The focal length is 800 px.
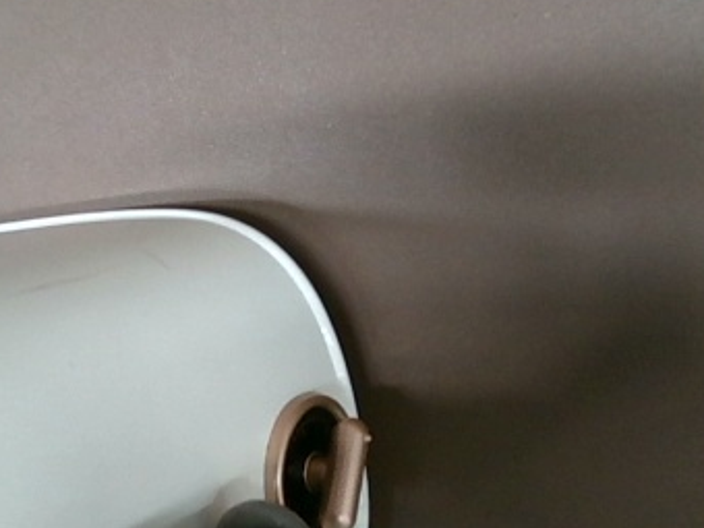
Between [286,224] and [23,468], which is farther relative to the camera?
[286,224]

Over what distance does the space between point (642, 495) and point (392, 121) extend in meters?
0.12

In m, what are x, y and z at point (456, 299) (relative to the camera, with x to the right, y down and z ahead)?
(0.028, 0.010, 0.219)

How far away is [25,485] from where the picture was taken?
0.14m

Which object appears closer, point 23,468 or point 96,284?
point 23,468

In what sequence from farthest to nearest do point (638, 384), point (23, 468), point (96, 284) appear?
point (638, 384), point (96, 284), point (23, 468)

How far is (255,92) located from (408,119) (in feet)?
0.16

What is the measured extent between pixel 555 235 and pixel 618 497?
0.238 ft

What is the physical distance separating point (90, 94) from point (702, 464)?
213mm

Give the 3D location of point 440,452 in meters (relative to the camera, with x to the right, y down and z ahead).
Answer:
(0.026, 0.055, 0.233)

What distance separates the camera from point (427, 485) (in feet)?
0.78

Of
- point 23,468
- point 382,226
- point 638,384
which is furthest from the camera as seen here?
point 382,226

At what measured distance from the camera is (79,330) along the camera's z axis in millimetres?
166

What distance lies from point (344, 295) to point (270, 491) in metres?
0.07

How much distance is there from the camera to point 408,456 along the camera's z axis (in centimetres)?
23.8

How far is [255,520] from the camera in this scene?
0.16 m

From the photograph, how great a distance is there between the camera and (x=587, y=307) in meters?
0.20

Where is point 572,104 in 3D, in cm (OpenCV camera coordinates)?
(5.2, -3.8, 19.4)

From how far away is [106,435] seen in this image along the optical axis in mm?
154

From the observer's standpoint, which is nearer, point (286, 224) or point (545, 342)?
point (545, 342)

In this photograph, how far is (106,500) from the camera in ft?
0.48

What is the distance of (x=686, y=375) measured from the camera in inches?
7.71
